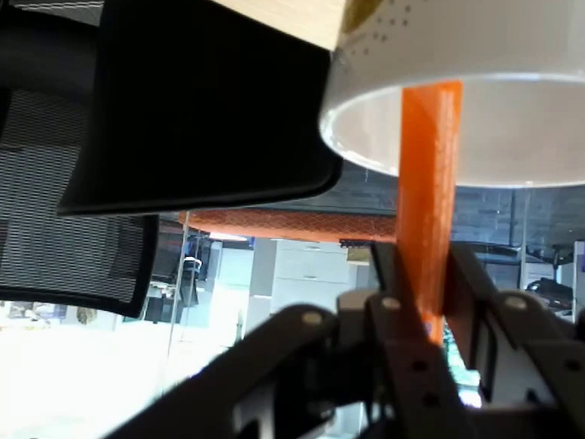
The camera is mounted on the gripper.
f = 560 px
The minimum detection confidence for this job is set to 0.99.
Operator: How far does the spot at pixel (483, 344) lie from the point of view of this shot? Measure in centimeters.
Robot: 13
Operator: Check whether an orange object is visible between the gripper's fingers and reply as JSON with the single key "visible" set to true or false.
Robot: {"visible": true}
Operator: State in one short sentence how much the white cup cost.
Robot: I can't tell the cup's price from a photo.
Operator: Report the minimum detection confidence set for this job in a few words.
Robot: 0.99 minimum confidence
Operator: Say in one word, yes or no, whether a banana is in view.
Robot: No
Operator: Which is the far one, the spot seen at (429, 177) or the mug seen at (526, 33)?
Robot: spot seen at (429, 177)
